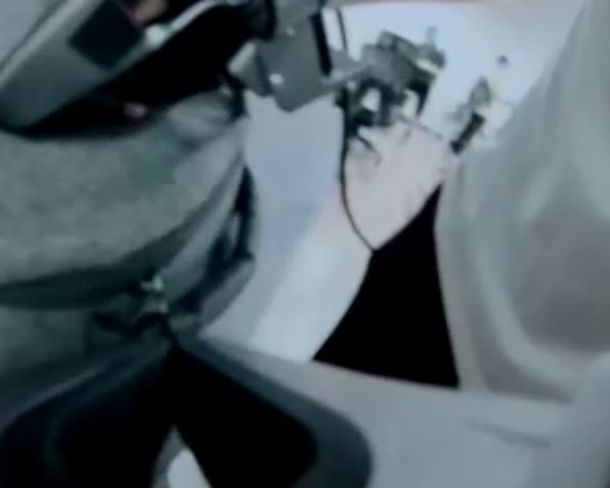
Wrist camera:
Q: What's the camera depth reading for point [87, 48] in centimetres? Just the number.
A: 6.7
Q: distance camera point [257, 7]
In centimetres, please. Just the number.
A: 9.6
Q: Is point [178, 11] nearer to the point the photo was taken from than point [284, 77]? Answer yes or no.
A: yes
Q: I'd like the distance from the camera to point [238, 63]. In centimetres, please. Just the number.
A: 11.7
